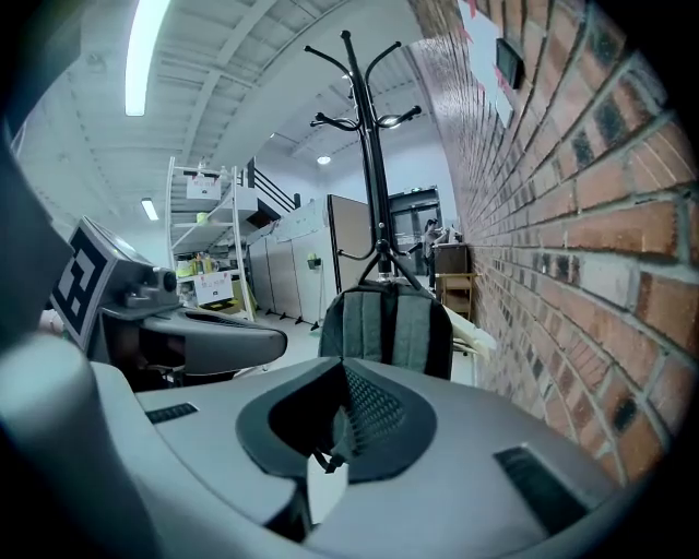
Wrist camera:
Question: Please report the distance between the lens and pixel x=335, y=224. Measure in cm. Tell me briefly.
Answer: Looks like 196 centimeters.

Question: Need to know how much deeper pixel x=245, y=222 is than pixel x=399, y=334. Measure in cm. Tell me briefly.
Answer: Just about 395 centimeters.

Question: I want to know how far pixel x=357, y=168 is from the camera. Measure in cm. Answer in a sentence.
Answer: I'd say 500 centimeters.

